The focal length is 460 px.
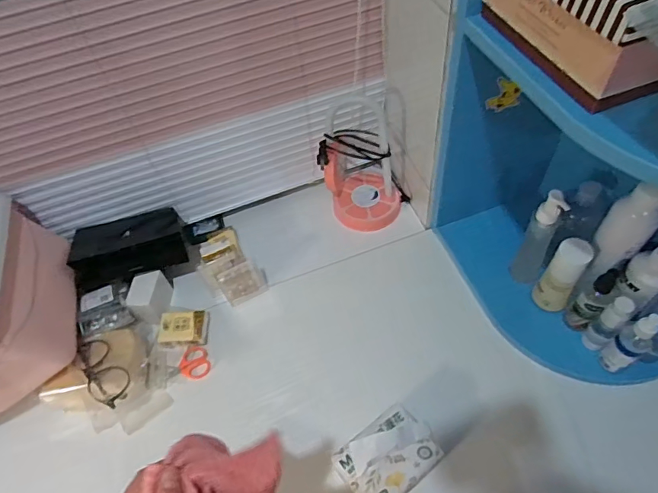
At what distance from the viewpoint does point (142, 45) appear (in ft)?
2.09

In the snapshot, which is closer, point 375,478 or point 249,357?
point 375,478

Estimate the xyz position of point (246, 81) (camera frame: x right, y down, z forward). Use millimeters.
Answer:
(-132, -266, 731)

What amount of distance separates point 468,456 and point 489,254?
13.23 inches

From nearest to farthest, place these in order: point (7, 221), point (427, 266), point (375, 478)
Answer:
point (375, 478)
point (7, 221)
point (427, 266)

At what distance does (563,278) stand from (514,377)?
16.3 centimetres

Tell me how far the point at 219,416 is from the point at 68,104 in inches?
20.18

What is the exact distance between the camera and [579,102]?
16.28 inches

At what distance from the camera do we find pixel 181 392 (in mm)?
721

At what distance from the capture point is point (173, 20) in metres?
0.63

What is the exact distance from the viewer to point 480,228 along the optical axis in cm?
79.0

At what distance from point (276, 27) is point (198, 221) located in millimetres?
401

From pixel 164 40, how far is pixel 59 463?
2.098ft

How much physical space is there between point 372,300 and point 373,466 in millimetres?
269

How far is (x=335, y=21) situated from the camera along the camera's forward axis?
669 mm

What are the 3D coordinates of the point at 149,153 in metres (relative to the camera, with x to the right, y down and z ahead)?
(-0.299, -0.156, 0.763)

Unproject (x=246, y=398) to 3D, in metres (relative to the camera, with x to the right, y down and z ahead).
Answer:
(-0.127, 0.234, 0.709)

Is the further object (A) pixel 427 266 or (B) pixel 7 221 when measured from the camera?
(A) pixel 427 266

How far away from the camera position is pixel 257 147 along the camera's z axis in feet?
2.74

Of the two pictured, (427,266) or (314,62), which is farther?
(427,266)

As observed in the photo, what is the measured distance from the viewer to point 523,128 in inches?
25.59

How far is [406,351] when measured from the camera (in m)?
0.72

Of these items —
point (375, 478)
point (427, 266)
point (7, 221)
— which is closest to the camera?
point (375, 478)
